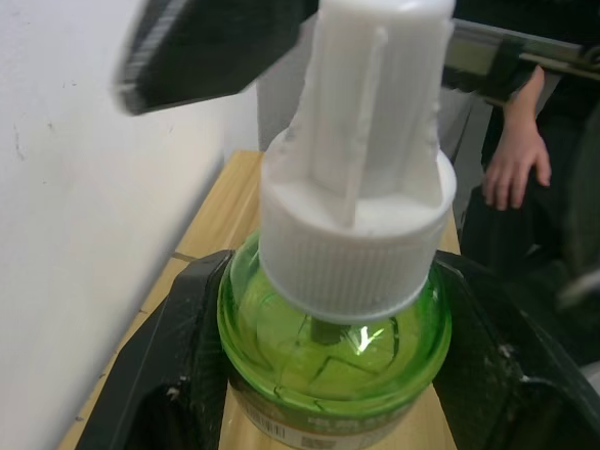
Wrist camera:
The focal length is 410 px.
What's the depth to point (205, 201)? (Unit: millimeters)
The z-distance from the camera to point (205, 201) is 486 mm.
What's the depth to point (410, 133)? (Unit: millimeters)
The z-distance from the camera to point (410, 133) is 52 mm.
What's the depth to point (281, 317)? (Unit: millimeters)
The z-distance from the camera to point (281, 317) is 66 mm.
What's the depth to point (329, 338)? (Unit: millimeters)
The z-distance from the camera to point (329, 338) is 64 mm.
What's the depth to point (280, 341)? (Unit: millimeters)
The z-distance from the camera to point (280, 341) is 65 mm.
